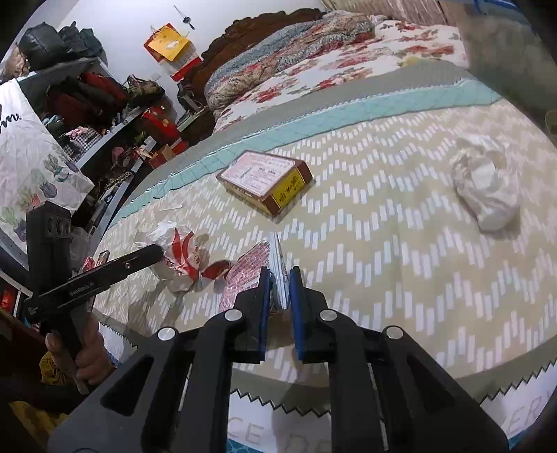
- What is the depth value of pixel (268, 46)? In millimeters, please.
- About 1410 mm.
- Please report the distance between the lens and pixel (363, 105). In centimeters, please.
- It's roughly 26.6 cm from the lens.
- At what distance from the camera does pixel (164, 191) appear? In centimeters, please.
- The depth is 42.6 cm.
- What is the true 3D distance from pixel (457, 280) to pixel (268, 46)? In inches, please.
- Roughly 81.8 in.
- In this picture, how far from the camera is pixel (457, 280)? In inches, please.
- 3.7 in from the camera.
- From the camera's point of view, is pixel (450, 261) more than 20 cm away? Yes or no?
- no
